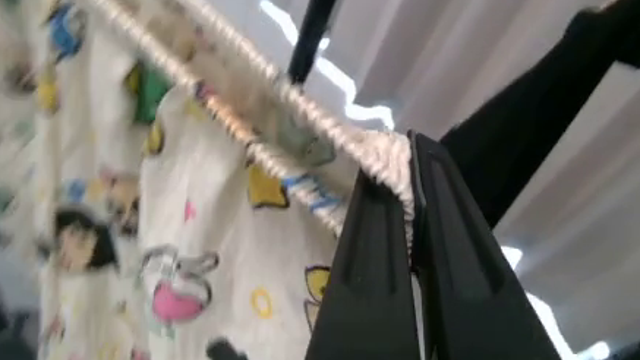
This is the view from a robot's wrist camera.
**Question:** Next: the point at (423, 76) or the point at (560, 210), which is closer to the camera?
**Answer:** The point at (560, 210).

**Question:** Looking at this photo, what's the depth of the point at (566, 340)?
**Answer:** 1223 millimeters.

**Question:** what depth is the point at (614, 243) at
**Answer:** 1065 millimeters.

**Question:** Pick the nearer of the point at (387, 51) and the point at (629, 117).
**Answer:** The point at (629, 117).

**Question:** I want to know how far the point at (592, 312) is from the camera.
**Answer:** 1149 millimeters.

